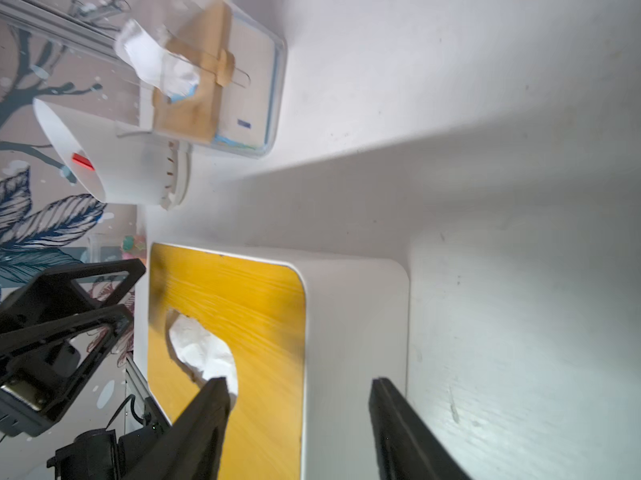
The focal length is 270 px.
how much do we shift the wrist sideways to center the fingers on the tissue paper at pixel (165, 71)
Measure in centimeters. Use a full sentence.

Lining my fingers up with the tissue paper at pixel (165, 71) takes a sideways move of 11.7 cm to the left.

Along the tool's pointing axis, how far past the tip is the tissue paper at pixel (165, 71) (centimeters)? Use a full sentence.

The tissue paper at pixel (165, 71) lies ahead of the gripper tips, along the gripper axis, by 20.9 cm.

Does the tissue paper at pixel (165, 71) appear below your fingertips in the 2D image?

No.

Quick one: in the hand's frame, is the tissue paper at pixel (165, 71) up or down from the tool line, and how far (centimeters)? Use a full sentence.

In the end effector frame, the vertical misalignment between the approach axis and the tissue paper at pixel (165, 71) is 10.4 cm up.

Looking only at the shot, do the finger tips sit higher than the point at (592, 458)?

Yes.

